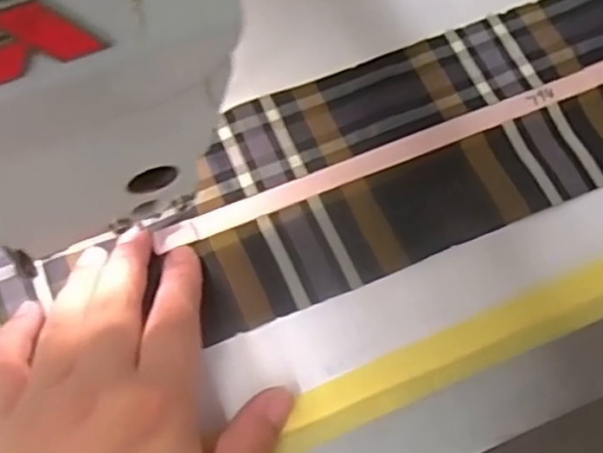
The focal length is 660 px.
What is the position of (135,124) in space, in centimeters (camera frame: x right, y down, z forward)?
(-4.9, -3.0, 19.5)

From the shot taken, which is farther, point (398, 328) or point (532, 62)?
point (532, 62)

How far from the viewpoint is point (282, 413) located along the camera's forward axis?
289 millimetres

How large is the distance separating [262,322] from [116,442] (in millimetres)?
90

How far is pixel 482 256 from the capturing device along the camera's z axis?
328 mm

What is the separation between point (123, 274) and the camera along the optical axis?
29.3 cm

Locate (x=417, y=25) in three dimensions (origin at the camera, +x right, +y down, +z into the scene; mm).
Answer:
(65, -113, 378)

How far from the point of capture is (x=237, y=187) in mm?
337

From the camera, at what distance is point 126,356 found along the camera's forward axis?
0.27m

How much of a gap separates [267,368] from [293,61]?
166 mm

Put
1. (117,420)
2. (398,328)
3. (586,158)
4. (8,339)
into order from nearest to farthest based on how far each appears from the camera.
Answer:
(117,420)
(8,339)
(398,328)
(586,158)

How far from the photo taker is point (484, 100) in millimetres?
361

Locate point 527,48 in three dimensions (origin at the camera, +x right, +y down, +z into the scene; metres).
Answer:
(0.124, -0.098, 0.372)

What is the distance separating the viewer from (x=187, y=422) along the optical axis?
10.41 inches

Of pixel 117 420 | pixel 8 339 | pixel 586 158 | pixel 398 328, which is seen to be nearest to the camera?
pixel 117 420

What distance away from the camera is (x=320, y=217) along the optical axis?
1.095ft

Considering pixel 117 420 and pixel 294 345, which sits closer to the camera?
pixel 117 420

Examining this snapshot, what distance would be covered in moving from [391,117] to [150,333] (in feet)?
0.56

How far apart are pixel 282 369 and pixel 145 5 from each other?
0.20m

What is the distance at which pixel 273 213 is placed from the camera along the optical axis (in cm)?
33.2

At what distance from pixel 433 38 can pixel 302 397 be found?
21.2 cm

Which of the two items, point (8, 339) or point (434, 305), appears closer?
point (8, 339)

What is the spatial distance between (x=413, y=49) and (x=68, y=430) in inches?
10.34
